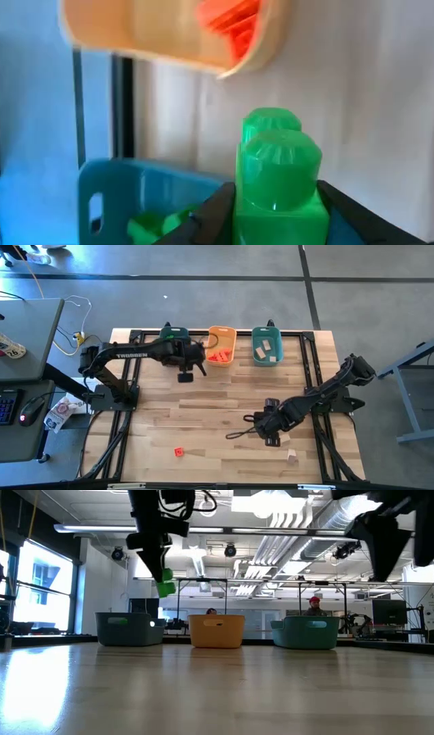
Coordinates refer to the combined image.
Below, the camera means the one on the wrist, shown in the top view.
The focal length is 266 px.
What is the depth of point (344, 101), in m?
0.23
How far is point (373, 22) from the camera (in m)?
0.22
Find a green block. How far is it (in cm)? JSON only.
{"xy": [278, 201], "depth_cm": 8.4}
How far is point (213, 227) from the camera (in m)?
0.07
